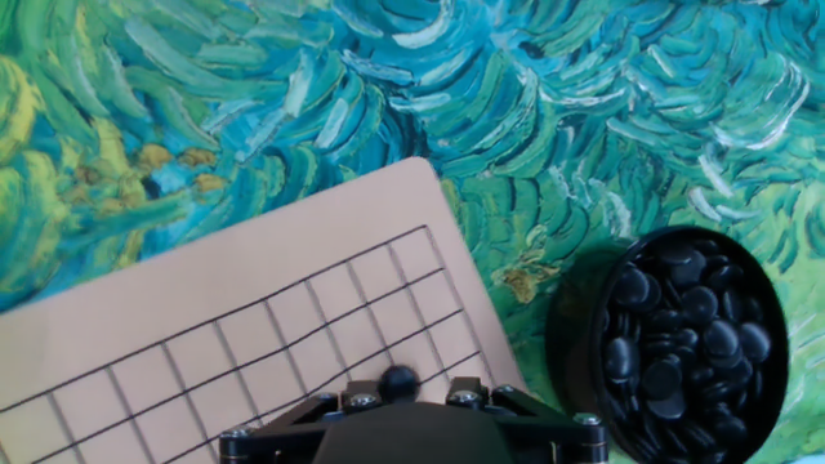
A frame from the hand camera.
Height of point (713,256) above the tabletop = 1.5 inches
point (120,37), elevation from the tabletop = 0.0 inches
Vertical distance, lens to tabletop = 10.8 inches
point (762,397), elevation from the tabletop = 1.7 inches
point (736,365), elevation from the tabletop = 1.5 inches
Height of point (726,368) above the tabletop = 1.4 inches
